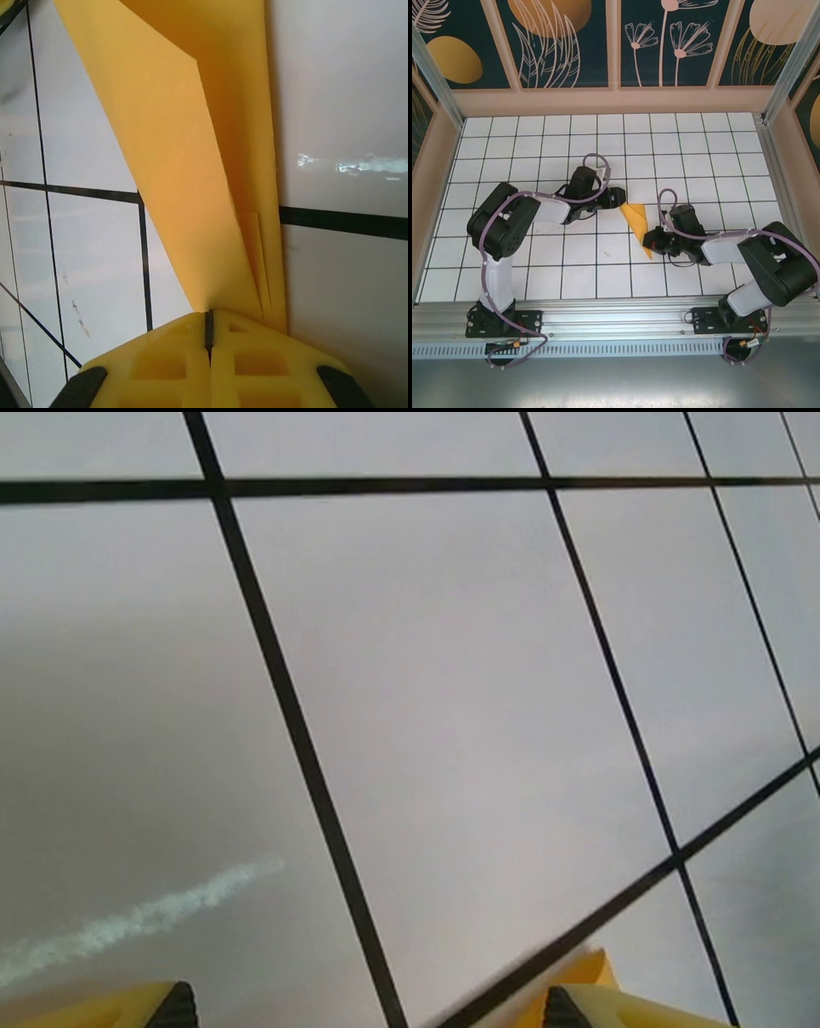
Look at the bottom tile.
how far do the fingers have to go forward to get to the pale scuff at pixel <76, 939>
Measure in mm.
About 7 millimeters
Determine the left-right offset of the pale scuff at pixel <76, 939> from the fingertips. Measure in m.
Left: 0.04 meters
